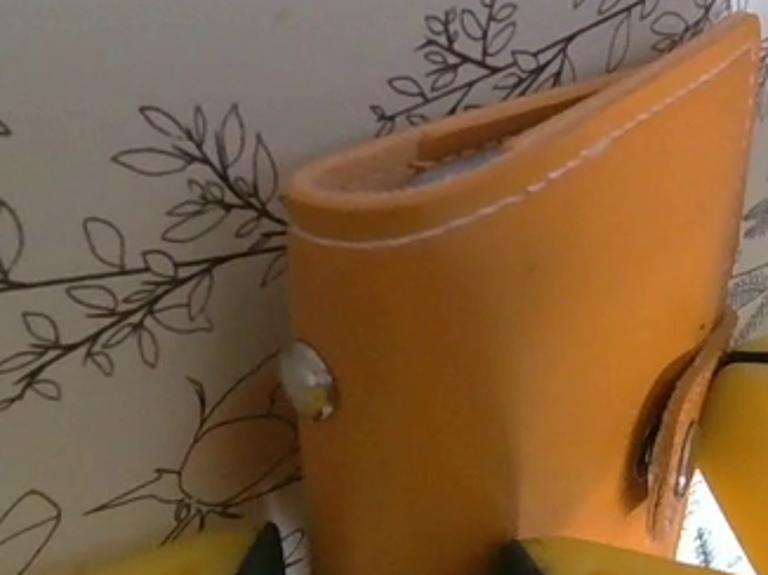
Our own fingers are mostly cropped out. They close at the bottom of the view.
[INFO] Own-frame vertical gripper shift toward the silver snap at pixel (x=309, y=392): Up
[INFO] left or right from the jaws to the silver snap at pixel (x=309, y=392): Left
